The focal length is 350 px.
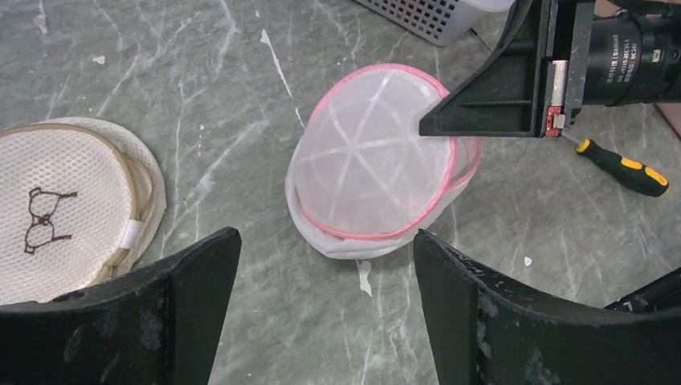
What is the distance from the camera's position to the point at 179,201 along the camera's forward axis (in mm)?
330

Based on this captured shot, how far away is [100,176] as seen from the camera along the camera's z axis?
0.956ft

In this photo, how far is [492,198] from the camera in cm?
38.1

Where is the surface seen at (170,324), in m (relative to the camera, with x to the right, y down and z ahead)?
(-0.044, 0.033, 0.089)

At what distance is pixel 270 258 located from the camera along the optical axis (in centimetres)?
32.5

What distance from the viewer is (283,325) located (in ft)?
1.011

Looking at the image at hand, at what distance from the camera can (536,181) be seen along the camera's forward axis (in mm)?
397

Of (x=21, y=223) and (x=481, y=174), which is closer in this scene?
(x=21, y=223)

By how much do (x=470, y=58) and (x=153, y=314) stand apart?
1.537 feet

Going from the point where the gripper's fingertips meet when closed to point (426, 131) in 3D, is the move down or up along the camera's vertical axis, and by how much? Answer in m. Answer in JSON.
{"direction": "up", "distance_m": 0.067}

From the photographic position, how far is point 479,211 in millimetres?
373

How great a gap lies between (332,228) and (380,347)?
0.389 feet

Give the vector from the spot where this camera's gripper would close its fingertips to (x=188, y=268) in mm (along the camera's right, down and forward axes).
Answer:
(-37, 4, -50)

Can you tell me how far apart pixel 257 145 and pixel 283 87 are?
0.077 meters

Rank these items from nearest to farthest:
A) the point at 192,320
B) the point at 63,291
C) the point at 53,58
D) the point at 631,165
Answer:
the point at 192,320 → the point at 63,291 → the point at 53,58 → the point at 631,165

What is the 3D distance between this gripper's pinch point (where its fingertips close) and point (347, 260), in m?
0.192

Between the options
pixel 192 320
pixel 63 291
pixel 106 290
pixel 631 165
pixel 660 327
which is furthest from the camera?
pixel 631 165

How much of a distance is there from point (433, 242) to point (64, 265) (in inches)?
11.36

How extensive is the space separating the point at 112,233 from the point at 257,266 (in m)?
0.121

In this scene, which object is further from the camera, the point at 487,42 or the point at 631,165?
the point at 487,42

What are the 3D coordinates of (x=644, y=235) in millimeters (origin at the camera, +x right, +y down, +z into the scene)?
(351, 47, 394)

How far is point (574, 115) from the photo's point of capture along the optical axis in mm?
225

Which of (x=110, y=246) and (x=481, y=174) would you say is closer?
(x=110, y=246)

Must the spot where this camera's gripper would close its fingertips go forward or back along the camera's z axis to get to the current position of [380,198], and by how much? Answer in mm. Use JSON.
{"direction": "forward", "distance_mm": 137}

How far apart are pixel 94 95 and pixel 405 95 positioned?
31.4cm

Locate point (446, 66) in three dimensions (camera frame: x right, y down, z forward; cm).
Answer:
(13.5, -16.2, 43.3)

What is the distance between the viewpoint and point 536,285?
35.5 cm
